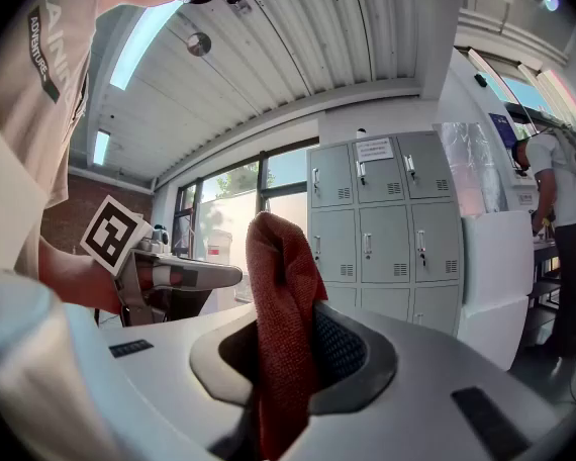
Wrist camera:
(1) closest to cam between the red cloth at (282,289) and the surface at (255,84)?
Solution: The red cloth at (282,289).
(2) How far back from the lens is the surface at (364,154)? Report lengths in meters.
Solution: Approximately 0.821 meters.
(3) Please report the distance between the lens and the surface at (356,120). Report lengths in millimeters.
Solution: Approximately 1315 millimeters.
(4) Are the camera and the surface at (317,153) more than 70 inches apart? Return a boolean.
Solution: False
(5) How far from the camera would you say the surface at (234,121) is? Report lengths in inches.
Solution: Approximately 74.8 inches.
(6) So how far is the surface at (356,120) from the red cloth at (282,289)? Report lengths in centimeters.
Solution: Approximately 186.4 centimeters.
